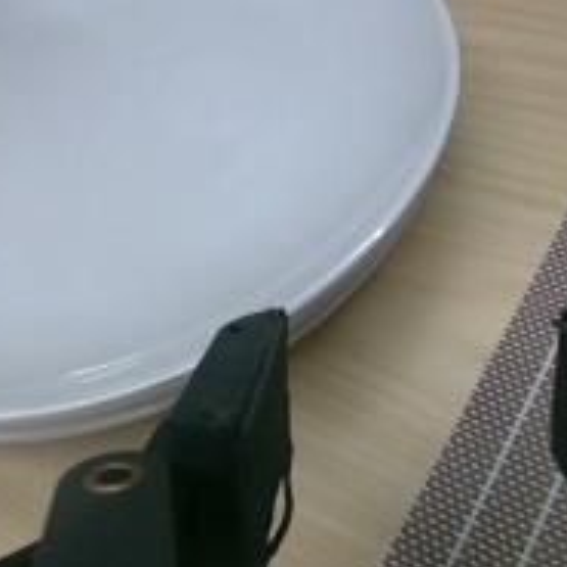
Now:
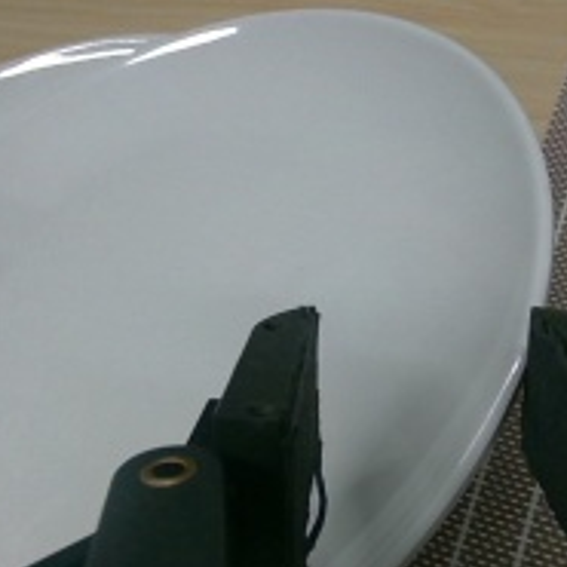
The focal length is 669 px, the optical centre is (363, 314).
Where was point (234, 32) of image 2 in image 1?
out of view
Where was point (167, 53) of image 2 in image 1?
out of view
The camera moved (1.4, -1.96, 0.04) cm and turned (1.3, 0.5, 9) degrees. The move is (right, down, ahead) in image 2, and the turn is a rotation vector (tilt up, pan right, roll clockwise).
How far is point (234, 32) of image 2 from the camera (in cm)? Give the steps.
Same point in image 1: out of view, so can't triangulate
Depth ≈ 20.4 cm
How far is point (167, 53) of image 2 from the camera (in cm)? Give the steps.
Same point in image 1: out of view, so can't triangulate
Depth ≈ 21.1 cm
